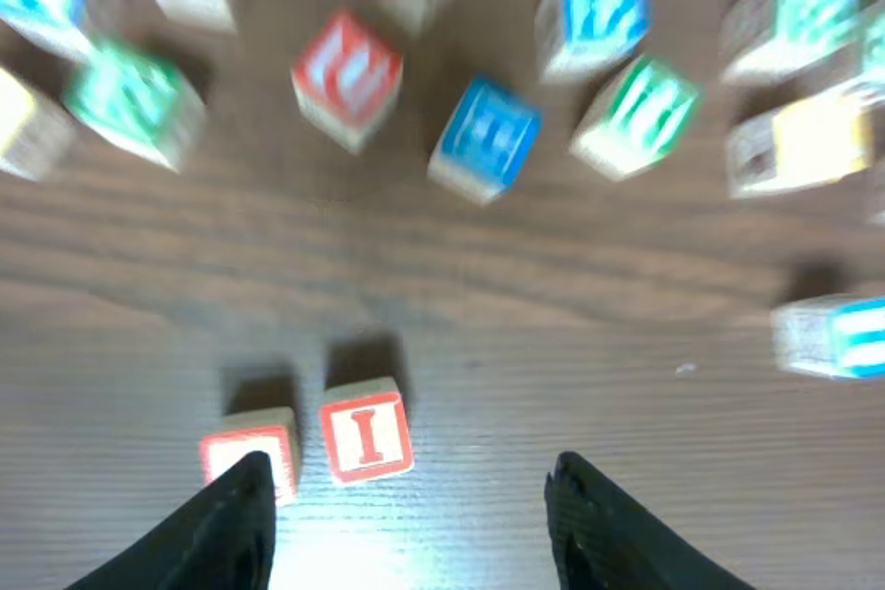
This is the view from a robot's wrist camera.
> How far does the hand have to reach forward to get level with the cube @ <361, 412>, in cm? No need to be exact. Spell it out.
nine centimetres
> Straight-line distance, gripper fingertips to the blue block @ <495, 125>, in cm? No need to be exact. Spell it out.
fourteen centimetres
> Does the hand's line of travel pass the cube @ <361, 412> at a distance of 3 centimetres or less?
no
